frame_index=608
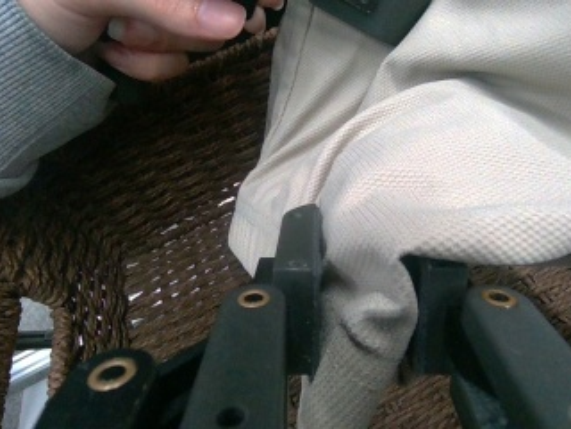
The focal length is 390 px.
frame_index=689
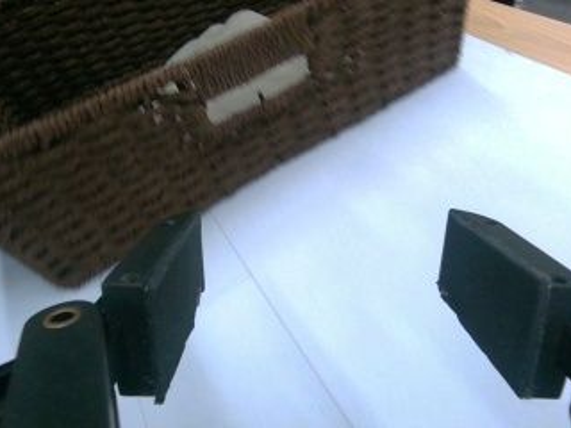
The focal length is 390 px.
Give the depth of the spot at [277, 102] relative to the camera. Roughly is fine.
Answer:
about 268 mm
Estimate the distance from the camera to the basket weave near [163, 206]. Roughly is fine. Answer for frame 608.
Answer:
about 284 mm
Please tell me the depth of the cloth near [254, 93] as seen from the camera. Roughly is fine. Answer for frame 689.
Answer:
about 259 mm
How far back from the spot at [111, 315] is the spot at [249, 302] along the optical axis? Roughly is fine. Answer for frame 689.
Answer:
about 172 mm
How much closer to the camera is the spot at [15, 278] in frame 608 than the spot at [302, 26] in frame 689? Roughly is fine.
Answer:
51 mm
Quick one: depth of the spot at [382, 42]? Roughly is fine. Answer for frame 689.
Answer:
about 280 mm
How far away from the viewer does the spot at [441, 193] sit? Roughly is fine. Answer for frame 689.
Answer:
about 263 mm
